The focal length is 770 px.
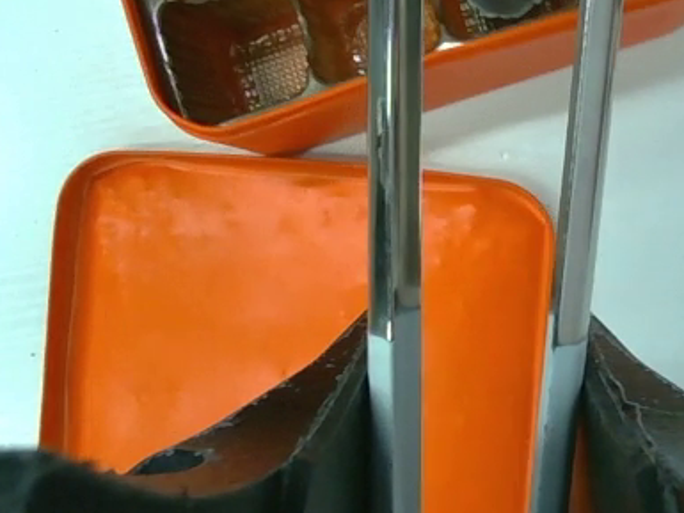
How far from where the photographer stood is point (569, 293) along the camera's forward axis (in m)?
0.100

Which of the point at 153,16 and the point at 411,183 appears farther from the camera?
the point at 153,16

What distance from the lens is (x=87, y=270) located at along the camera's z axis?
316 millimetres

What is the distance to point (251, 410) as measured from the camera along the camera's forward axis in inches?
3.82

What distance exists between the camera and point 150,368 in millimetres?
311

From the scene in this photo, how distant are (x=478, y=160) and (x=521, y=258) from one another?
3.9 centimetres

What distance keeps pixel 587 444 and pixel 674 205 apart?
0.610ft

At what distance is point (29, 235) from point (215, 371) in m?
0.092

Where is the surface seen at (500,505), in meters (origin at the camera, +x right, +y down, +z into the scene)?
(0.058, 0.090, 0.275)

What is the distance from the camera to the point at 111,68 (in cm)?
31.3

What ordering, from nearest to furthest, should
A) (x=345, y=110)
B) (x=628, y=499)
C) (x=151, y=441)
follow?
(x=628, y=499) → (x=345, y=110) → (x=151, y=441)

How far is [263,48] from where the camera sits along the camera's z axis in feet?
0.940

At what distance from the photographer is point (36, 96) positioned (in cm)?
32.1

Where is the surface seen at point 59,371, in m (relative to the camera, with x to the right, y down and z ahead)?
(-0.105, 0.043, 0.318)

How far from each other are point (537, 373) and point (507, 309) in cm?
2.5

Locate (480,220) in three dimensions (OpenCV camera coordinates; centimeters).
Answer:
(5.1, -1.3, 27.4)

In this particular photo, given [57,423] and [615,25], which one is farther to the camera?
[57,423]

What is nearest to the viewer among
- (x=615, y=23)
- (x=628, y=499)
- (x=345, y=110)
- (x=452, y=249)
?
(x=628, y=499)

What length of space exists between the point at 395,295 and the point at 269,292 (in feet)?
0.651

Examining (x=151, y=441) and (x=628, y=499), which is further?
(x=151, y=441)

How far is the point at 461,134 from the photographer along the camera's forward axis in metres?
0.275

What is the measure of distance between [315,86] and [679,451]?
0.649 feet

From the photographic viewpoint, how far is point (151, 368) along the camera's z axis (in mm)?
311
